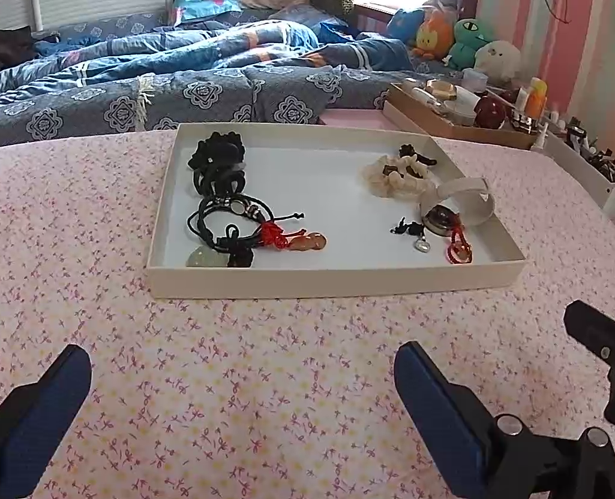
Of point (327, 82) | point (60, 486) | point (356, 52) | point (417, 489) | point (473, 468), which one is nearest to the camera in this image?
point (473, 468)

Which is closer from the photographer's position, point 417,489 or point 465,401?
point 465,401

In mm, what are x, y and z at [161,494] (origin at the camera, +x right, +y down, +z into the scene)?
(-72, 135, 158)

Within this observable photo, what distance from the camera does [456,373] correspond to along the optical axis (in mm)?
246

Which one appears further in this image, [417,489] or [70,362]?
[417,489]

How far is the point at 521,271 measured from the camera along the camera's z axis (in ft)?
1.122

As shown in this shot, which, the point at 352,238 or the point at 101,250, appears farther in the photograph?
the point at 352,238

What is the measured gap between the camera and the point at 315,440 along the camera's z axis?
19.9 cm

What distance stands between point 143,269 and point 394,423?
0.718 ft

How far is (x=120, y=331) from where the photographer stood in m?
0.228

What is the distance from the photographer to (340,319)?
26.8 centimetres

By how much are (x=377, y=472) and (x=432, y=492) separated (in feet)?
0.131

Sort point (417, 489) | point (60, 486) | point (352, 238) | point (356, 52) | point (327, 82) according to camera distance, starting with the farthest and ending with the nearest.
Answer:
point (356, 52) > point (327, 82) > point (352, 238) > point (417, 489) > point (60, 486)

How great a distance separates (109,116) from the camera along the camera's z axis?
63.0 cm

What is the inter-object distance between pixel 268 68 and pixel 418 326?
75.0 cm

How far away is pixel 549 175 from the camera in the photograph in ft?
1.760

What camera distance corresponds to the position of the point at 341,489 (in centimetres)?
17.8

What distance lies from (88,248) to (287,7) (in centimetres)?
231.2

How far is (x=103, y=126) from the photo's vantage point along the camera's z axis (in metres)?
0.636

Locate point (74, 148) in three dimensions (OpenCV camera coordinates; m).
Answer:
(-0.297, -0.133, 0.399)

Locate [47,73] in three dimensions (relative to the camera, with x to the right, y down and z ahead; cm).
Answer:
(-101.7, -72.8, 110.0)

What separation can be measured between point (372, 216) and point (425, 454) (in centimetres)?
23.0

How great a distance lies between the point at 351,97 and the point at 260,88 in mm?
212
